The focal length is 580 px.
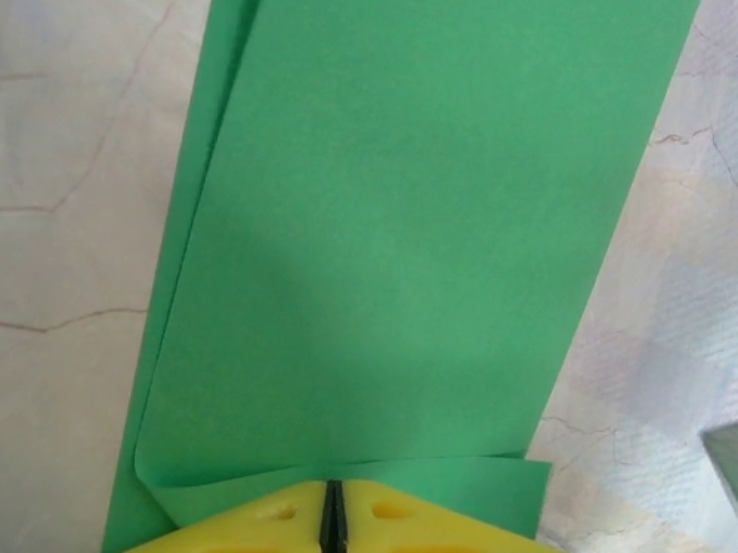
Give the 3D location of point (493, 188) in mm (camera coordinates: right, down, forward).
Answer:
(21, -15, 99)

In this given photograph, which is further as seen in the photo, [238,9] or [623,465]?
[623,465]

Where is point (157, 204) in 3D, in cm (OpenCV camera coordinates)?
(-2.2, -0.7, 5.9)

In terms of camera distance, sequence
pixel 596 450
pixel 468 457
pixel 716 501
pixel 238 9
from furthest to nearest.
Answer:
pixel 716 501, pixel 596 450, pixel 468 457, pixel 238 9

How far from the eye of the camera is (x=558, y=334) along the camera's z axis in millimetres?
129

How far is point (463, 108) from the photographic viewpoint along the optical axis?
8.9cm

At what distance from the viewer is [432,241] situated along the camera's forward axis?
0.093 meters

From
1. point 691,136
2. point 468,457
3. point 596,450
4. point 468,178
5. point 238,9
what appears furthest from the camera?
point 596,450

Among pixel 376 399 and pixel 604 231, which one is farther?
pixel 604 231

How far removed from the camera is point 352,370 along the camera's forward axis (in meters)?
0.089

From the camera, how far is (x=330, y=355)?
0.084 meters

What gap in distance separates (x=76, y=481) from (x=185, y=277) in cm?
2.6

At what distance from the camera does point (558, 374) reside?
135 mm

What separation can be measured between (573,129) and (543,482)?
0.284 ft

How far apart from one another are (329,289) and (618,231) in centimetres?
8.3

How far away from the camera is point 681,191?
0.498 feet

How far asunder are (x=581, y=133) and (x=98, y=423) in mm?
96

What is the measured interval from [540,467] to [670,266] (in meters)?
0.067

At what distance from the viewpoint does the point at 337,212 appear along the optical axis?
0.256 ft

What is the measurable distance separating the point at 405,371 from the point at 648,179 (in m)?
0.079

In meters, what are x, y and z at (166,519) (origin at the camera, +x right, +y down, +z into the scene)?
(-0.026, 0.032, 0.073)

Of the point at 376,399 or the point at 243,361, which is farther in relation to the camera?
the point at 376,399

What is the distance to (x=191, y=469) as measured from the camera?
0.073 m
